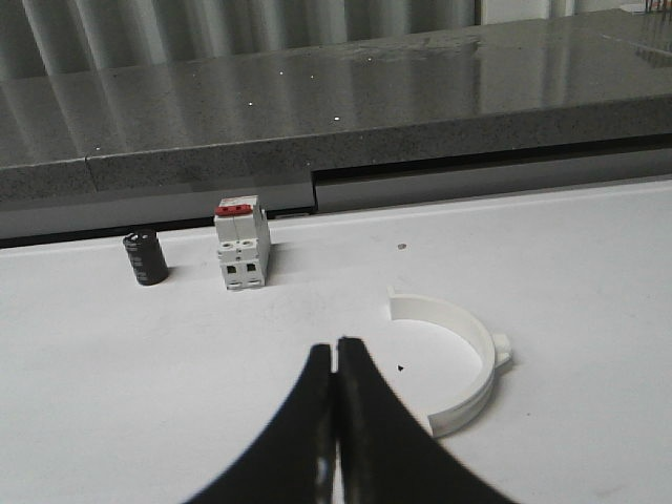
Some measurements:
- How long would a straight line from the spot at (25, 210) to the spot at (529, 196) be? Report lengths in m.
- About 0.561 meters apart.
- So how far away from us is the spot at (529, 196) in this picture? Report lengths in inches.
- Roughly 22.3 inches.
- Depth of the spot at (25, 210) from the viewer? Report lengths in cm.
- Looks like 58.8 centimeters.
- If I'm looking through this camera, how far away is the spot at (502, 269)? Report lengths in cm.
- I'd estimate 45.4 centimeters.
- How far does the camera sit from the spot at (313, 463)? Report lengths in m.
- About 0.069 meters from the camera.
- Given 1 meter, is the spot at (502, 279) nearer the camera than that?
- yes
